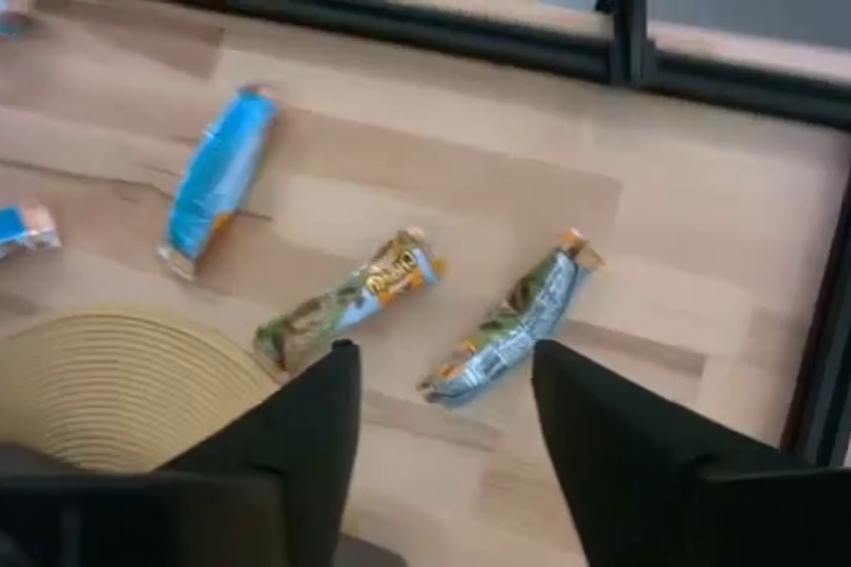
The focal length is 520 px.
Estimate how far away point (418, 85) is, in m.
0.323
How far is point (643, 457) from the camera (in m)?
0.068
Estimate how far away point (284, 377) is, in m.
0.327
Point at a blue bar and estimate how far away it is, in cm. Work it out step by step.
Location: (216, 178)
Endpoints: (175, 269), (259, 94)
Size in the image = √((259 - 175)² + (269 - 94)²) = 194 px
Actual size ≈ 12.4 cm
Depth = focal length · actual size / size in the image = 520 · 12.4 / 194 = 33.2 cm
